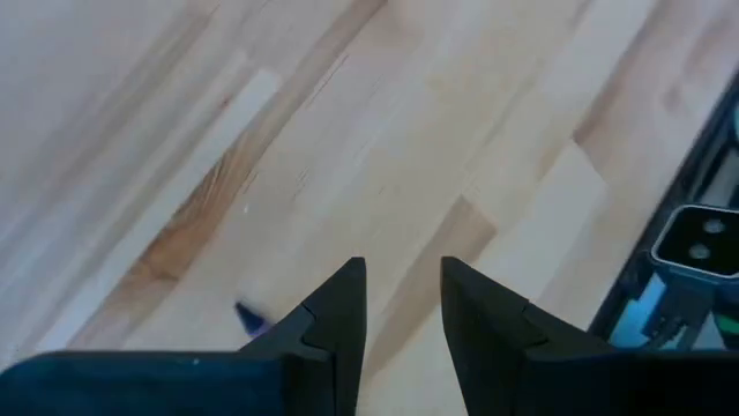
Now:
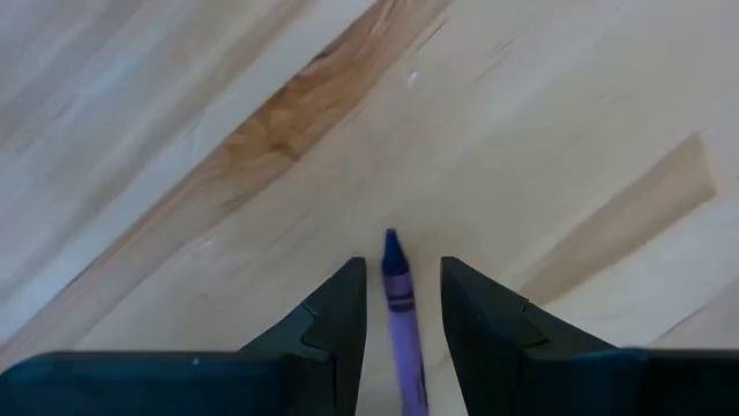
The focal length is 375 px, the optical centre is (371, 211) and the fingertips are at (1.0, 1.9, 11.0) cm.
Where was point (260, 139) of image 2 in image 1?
[146, 274]
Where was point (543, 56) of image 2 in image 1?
[332, 176]
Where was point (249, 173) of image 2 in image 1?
[141, 301]
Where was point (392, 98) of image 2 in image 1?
[235, 227]
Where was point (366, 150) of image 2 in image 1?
[226, 263]
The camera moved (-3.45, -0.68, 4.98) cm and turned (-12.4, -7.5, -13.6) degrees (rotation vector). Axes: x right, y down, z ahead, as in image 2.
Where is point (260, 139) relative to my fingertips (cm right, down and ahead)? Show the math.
Same point in image 1: (146, 274)
Lens distortion: small
Without the rotation = (146, 274) rotated by (12.4, 7.5, 13.6) degrees = (209, 146)
Disparity in x = 209 - 260 = -51 px
Pixels from centre = 209 - 371 = -162 px
Depth = (focal length · move right - pixels from centre · move ahead) / disparity = (375 · (-3.45) - (-162) · 4.98) / (-51) = (-1293.75 - (-806.76)) / (-51) = -486.99 / (-51) = 9.5 cm
Right of the camera = (x - centre x) · depth / focal length = (260 - 371) · 9.5 / 375 = -2.8 cm
Down from the camera = (y - centre y) · depth / focal length = (139 - 211) · 9.5 / 375 = -1.8 cm
Offset = (right, down, depth) - fingertips = (-2.8, -1.8, 9.5) - (1.0, 1.9, 11.0) = (-3.8, -3.7, -1.5) cm
Between the fingers? no
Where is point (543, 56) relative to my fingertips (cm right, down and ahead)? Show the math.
Same point in image 1: (332, 176)
Lens distortion: small
Without the rotation = (332, 176) rotated by (12.4, 7.5, 13.6) degrees = (400, 89)
Disparity in x = 400 - 543 = -143 px
Pixels from centre = 400 - 371 = 29 px
Depth = (focal length · move right - pixels from centre · move ahead) / disparity = (375 · (-3.45) - 29 · 4.98) / (-143) = (-1293.75 - 144.42) / (-143) = -1438.17 / (-143) = 10.1 cm
Right of the camera = (x - centre x) · depth / focal length = (543 - 371) · 10.1 / 375 = 4.6 cm
Down from the camera = (y - centre y) · depth / focal length = (56 - 211) · 10.1 / 375 = -4.2 cm
Offset = (right, down, depth) - fingertips = (4.6, -4.2, 10.1) - (1.0, 1.9, 11.0) = (3.6, -6.1, -0.9) cm
Between the fingers? no
